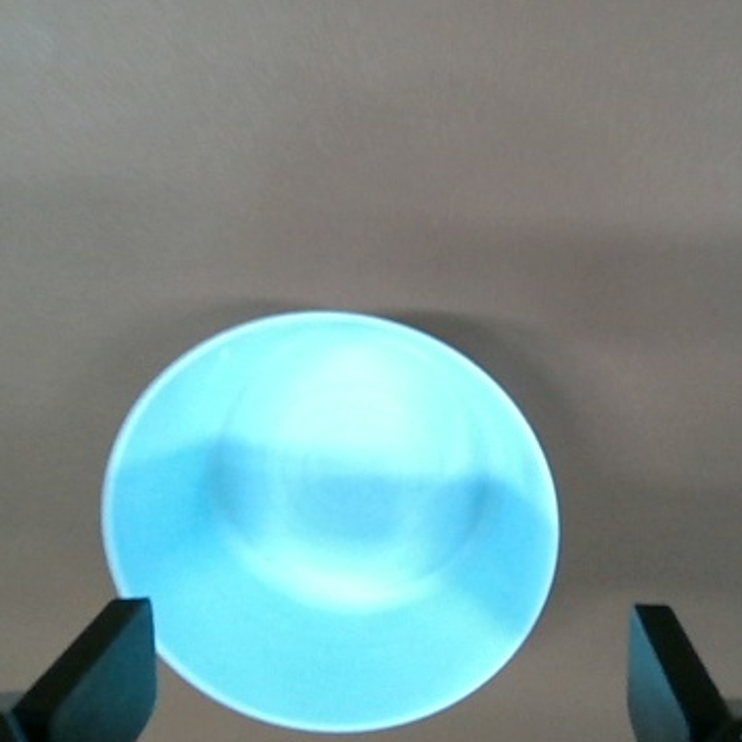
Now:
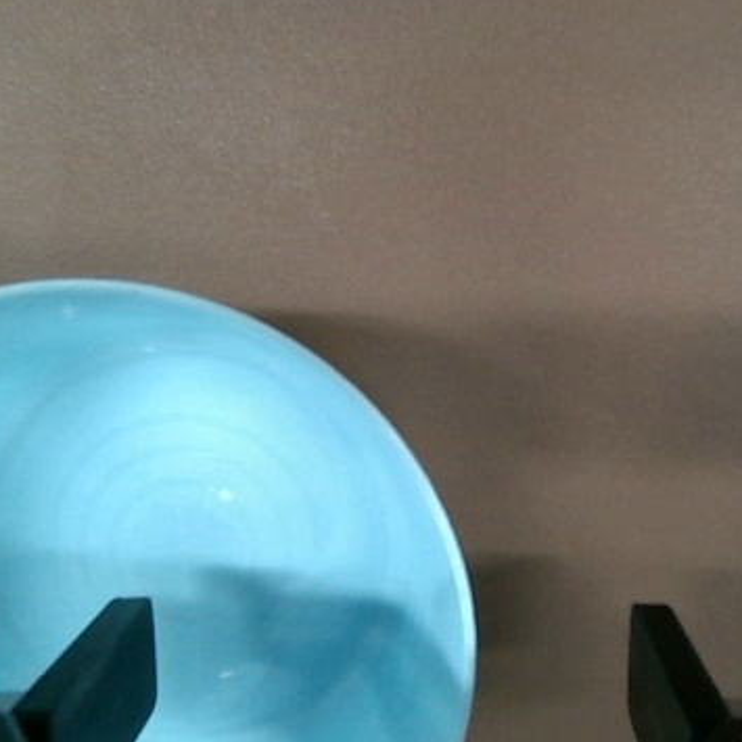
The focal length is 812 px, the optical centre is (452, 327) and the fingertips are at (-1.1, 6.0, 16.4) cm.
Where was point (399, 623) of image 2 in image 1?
[504, 494]
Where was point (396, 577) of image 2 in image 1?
[500, 464]
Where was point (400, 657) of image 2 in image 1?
[508, 516]
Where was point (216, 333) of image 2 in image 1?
[370, 331]
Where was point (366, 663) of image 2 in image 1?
[481, 521]
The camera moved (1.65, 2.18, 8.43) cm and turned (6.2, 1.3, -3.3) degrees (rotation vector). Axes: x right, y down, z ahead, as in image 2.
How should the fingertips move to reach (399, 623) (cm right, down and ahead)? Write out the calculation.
Match in image 1: (504, 494)
Lens distortion: small
Corrected for the turn = (504, 494) rotated by (-6.2, -1.3, 3.3) degrees = (474, 590)
Parallax in x = 474 - 399 = 75 px
Pixels from centre = 474 - 452 = 22 px
Depth = (focal length * move right - pixels from centre * move ahead) / parallax = (812 * 1.65 - 22 * 8.43) / 75 = (1339.8 - 185.46) / 75 = 1154.34 / 75 = 15.4 cm
Right of the camera = (x - centre x) * depth / focal length = (399 - 452) * 15.4 / 812 = -1.0 cm
Down from the camera = (y - centre y) * depth / focal length = (623 - 327) * 15.4 / 812 = 5.6 cm
From the fingertips = (right, down, depth) - fingertips = (-1.0, 5.6, 15.4) - (-1.1, 6.0, 16.4) = (0.1, -0.4, -1.0) cm
Between the fingers? yes
